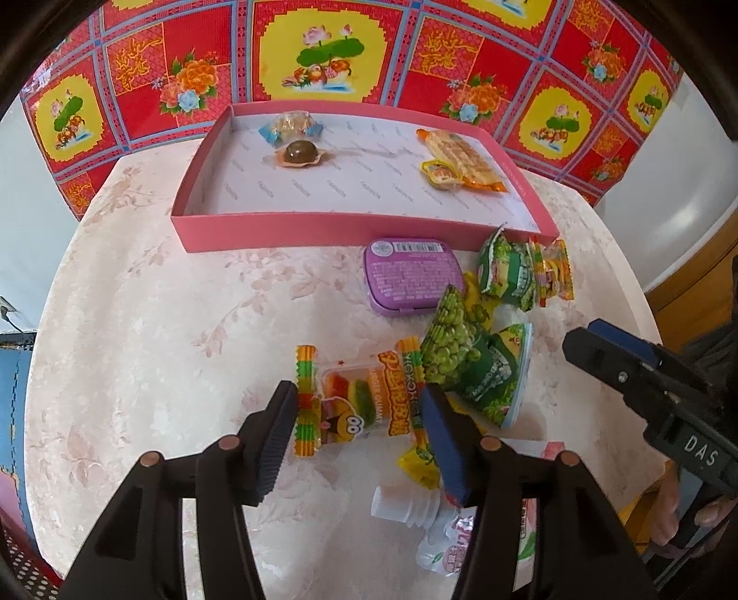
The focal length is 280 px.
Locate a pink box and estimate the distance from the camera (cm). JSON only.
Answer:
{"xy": [318, 229], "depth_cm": 15.6}

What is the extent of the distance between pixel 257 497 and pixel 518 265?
166mm

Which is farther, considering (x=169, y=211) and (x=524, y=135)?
(x=524, y=135)

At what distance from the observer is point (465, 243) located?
183 millimetres

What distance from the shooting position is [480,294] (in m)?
0.154

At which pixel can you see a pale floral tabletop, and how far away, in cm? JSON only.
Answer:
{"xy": [139, 323], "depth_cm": 12.9}

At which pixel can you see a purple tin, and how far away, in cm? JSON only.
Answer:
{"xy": [411, 275], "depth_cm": 15.3}

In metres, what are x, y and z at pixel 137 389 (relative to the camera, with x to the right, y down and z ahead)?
(-0.118, 0.040, 0.113)

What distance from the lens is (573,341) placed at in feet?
0.365

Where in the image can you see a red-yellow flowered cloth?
[323, 51]

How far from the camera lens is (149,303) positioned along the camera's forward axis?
136mm

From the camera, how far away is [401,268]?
0.154 meters

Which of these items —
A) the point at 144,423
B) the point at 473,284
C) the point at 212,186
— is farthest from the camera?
the point at 212,186

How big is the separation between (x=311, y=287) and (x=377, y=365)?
64mm

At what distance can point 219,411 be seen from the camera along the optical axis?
12.0 cm

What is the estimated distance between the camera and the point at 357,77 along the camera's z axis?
0.655 ft

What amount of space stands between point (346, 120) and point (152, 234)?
8.39 inches

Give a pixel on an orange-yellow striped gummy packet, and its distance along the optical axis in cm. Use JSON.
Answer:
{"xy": [355, 402], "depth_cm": 11.4}

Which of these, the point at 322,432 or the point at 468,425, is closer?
the point at 468,425

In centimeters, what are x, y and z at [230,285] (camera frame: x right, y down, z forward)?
(-7.3, -1.7, 15.1)

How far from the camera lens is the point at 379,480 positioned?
118mm

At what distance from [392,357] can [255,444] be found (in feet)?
0.229
